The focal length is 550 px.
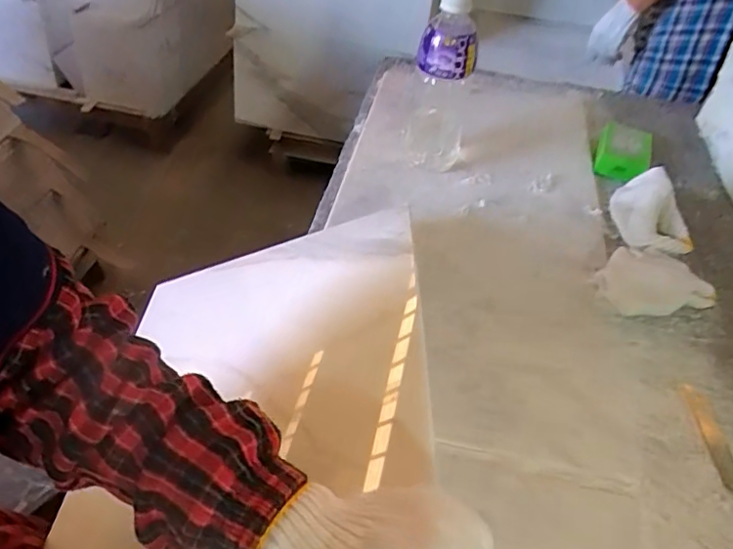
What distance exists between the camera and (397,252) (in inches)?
19.76

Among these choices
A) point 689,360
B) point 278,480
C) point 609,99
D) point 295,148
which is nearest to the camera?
point 278,480

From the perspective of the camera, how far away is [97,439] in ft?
0.954

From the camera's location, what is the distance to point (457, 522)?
28.7cm

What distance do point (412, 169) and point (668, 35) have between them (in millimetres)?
808

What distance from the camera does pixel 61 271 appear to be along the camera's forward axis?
0.958 feet

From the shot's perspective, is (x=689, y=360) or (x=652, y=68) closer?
(x=689, y=360)

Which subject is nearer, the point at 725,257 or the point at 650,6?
the point at 725,257

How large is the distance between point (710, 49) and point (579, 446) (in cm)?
108.7

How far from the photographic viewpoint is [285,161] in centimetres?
195.8

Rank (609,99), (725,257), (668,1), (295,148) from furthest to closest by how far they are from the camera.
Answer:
(295,148) → (668,1) → (609,99) → (725,257)

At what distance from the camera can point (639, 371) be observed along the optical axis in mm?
496

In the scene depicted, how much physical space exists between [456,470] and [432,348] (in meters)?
0.119

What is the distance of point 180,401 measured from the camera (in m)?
0.313

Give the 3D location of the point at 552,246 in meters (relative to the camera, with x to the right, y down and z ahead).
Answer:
(0.198, -0.030, 0.585)

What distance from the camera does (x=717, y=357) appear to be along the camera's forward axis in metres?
0.513

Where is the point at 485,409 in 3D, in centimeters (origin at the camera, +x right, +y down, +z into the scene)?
(9.9, 11.2, 45.6)

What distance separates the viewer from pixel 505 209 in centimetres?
63.8

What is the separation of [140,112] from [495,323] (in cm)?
190.3

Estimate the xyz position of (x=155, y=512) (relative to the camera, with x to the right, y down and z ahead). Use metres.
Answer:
(-0.114, 0.129, 0.298)

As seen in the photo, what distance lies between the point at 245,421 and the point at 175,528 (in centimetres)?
6.4

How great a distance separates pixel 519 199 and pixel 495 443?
31.7 cm
